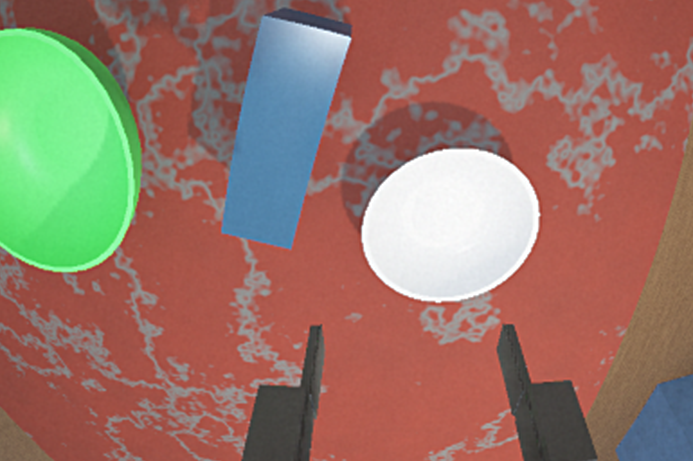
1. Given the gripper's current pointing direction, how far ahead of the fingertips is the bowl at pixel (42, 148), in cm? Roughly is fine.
10 cm
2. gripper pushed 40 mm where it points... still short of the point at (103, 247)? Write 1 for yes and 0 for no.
1
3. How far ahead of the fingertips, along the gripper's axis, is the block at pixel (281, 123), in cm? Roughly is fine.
7 cm
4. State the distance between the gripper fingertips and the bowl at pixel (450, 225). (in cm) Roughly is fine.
13 cm
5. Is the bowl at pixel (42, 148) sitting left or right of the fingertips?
left
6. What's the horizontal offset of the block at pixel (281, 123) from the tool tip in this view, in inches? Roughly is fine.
2 in to the left
